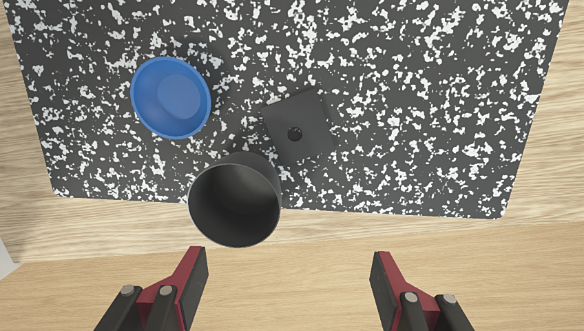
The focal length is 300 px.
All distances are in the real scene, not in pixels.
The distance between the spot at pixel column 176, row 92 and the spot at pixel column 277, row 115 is 136 mm.
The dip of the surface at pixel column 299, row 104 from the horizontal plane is 0°.
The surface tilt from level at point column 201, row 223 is 88°.
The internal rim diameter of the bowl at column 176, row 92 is 94 mm.
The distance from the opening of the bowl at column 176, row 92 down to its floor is 25 mm.
